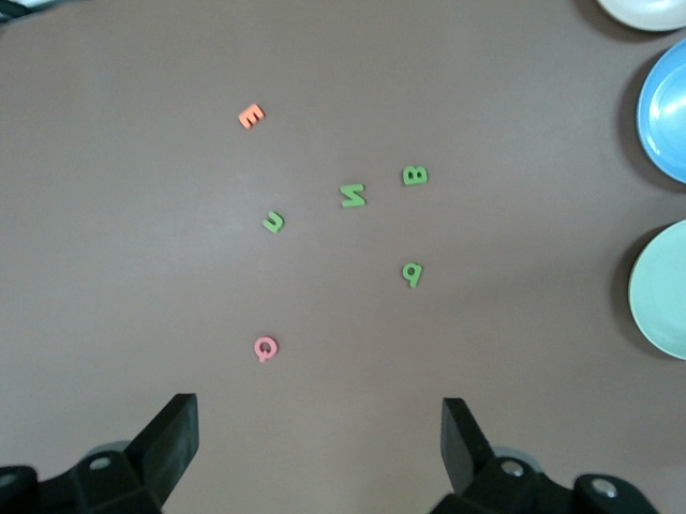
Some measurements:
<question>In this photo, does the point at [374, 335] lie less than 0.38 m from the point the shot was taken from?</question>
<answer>no</answer>
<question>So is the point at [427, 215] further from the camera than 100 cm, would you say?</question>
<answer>no</answer>
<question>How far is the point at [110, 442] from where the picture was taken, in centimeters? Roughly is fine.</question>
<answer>The depth is 65 cm.</answer>
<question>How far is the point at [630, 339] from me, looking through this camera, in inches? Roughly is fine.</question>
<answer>Somewhere near 23 in.</answer>
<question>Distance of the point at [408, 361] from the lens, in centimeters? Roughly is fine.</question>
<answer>Roughly 61 cm from the viewpoint.</answer>
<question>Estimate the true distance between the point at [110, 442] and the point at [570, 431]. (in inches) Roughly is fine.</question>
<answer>About 28 in.</answer>
